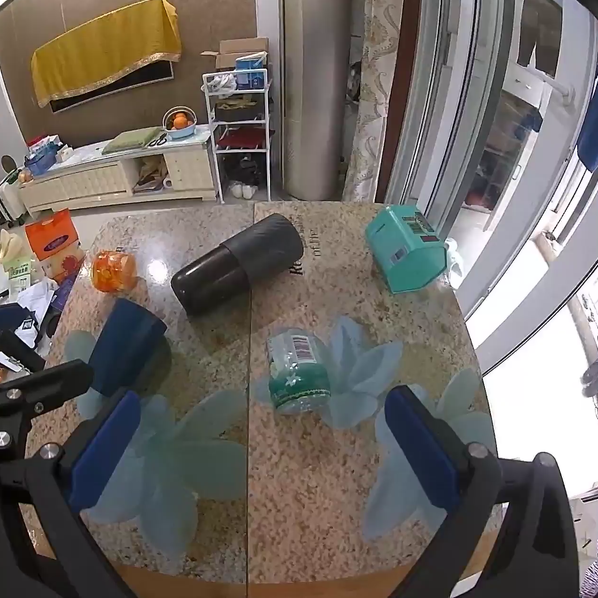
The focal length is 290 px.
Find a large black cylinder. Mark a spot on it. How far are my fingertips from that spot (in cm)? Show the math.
Where the fingertips would meet: pixel (267, 384), depth ≈ 12.9 cm
Large black cylinder: pixel (265, 249), depth ≈ 37.5 cm
Forward = object depth - fingertip depth = 37.5 - 12.9 = 24.6 cm
Right of the fingertips ≈ 0.0 cm
Down from the fingertips ≈ -10.7 cm
Total distance = sqrt(forward^2 + right^2 + down^2) = sqrt(24.6^2 + 0.0^2 + (-10.7)^2) = 26.8 cm
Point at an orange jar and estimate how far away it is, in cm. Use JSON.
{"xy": [114, 270], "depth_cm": 38.8}
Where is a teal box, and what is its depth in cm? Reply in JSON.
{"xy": [408, 251], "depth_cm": 33.6}
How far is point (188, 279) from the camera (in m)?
0.353
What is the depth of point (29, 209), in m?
1.827
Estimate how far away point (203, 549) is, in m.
0.227
